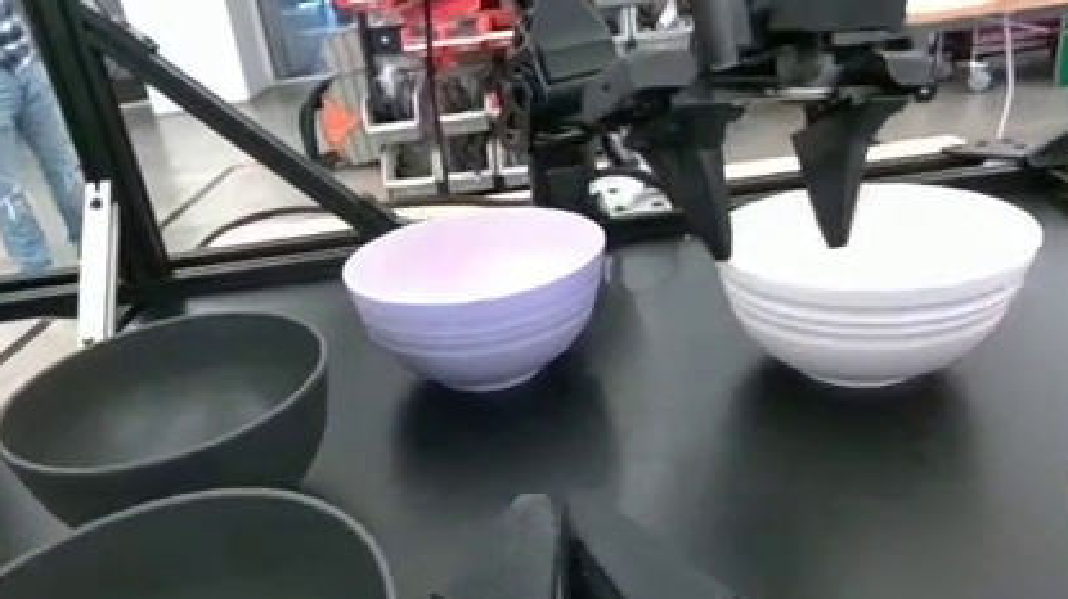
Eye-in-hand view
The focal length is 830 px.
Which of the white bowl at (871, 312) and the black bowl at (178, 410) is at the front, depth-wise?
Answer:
white bowl
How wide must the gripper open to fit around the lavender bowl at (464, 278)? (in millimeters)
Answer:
129
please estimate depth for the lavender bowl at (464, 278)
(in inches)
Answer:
21.2
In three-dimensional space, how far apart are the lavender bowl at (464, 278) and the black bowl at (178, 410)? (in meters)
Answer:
0.197
